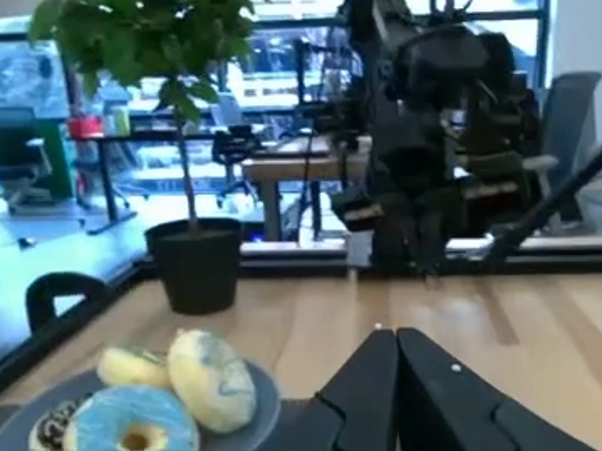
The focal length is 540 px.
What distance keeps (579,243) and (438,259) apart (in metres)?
0.477

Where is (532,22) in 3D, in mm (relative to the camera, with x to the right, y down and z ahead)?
(1874, -1638, 4335)

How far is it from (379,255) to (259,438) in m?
0.461

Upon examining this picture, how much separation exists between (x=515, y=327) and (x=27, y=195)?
5.586 metres

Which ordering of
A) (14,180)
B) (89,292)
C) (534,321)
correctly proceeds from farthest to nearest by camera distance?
1. (14,180)
2. (89,292)
3. (534,321)

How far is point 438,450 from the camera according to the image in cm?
6.9

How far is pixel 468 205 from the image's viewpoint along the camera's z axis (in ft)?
1.609

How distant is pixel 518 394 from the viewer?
18.14 inches

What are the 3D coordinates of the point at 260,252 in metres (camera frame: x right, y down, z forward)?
(-0.064, 0.045, 0.904)

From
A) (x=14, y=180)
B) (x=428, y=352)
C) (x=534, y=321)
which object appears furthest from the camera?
(x=14, y=180)

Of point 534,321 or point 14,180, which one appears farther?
point 14,180

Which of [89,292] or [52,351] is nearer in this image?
[52,351]

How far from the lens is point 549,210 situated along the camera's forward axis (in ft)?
2.459

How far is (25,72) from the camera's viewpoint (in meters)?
5.145

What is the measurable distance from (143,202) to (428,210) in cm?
505.8

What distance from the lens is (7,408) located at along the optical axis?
0.499m

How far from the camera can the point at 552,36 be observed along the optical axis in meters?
4.301

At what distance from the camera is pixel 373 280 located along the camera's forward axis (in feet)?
2.602

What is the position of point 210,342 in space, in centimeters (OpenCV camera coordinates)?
(-6.9, 9.1, 42.3)

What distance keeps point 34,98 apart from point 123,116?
898 millimetres

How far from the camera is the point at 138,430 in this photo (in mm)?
359

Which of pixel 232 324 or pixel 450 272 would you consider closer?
pixel 232 324

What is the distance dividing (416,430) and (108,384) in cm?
39.0
